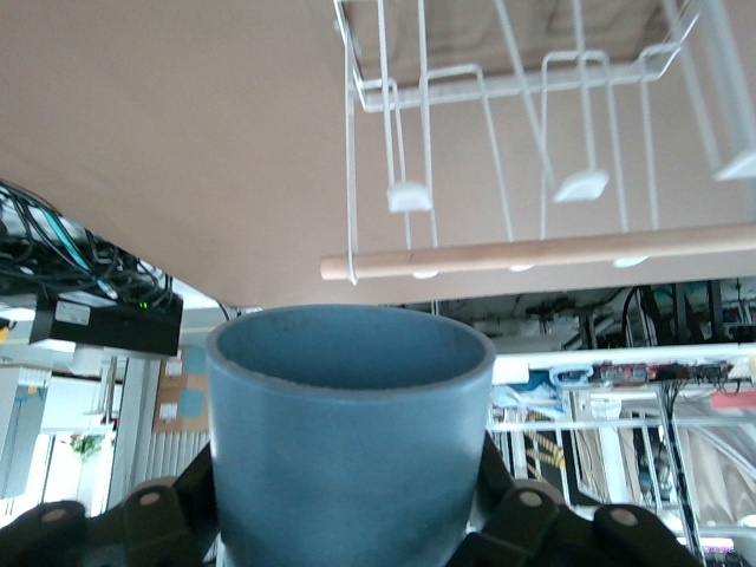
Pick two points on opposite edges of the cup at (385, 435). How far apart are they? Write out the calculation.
True size ≈ 6.4 cm
Edge pixels: (212, 435), (484, 435)
Size in the image = 484 - 212 = 272 px
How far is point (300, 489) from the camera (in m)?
0.09
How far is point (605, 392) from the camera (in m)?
2.39
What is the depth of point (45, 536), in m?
0.09
